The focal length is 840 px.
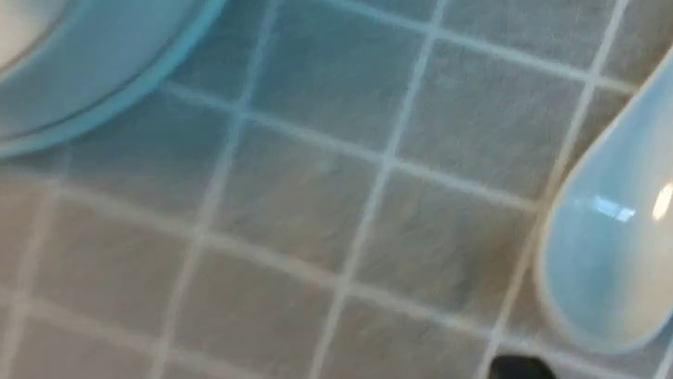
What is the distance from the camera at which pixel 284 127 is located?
254 mm

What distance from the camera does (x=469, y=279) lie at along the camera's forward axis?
0.820ft

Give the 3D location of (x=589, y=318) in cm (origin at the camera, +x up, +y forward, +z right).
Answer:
(-3.4, 21.9, 6.6)

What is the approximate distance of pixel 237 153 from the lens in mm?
257

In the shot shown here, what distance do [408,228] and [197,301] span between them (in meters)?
0.069

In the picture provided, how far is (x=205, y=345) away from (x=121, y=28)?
0.099 metres

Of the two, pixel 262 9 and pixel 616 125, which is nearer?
pixel 616 125

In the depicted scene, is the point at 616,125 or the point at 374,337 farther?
the point at 374,337

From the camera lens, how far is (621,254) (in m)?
0.223

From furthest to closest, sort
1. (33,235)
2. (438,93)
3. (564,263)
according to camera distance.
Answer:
(33,235)
(438,93)
(564,263)

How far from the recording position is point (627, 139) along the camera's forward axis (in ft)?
0.748

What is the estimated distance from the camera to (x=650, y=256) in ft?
0.734

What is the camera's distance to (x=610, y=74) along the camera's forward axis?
240 millimetres

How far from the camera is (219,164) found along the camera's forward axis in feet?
0.845

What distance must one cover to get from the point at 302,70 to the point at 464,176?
0.188 ft

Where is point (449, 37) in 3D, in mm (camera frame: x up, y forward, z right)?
(44, 245, 33)

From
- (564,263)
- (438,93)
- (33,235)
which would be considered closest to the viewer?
(564,263)

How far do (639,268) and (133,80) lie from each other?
148 mm

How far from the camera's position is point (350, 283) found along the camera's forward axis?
255 mm

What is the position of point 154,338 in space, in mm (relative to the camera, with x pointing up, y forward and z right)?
(-47, 265, -57)

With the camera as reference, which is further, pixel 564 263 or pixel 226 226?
pixel 226 226

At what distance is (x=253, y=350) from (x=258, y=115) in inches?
2.85

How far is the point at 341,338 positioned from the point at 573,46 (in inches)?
4.33
